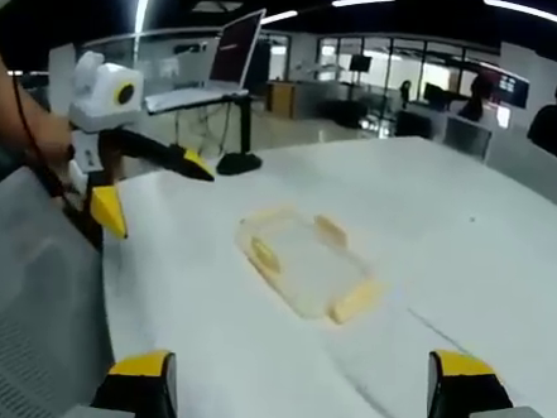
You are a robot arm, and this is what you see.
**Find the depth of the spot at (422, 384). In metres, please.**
0.168

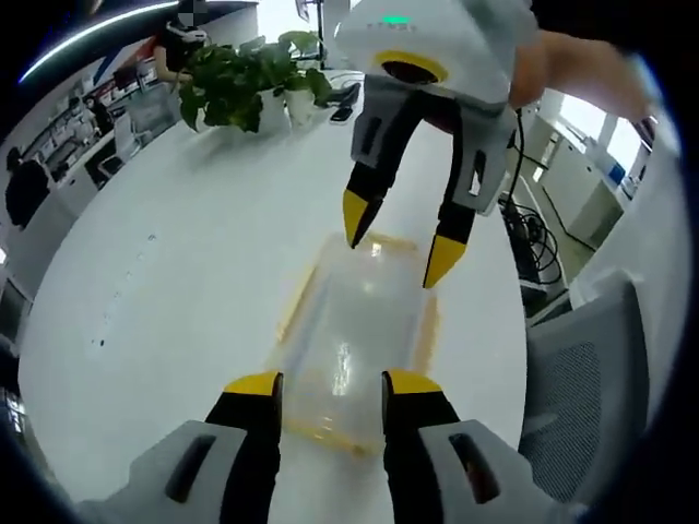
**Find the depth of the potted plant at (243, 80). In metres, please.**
0.320

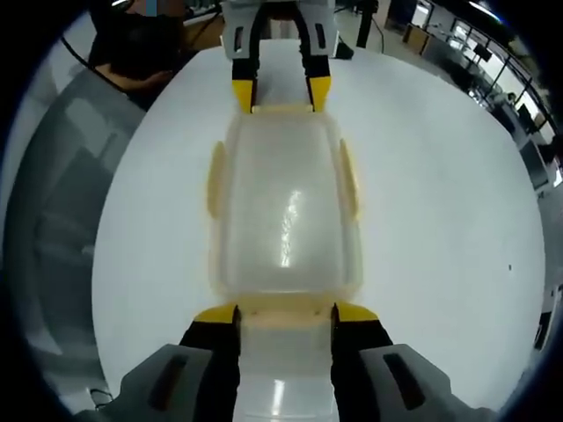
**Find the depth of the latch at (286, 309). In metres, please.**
0.113

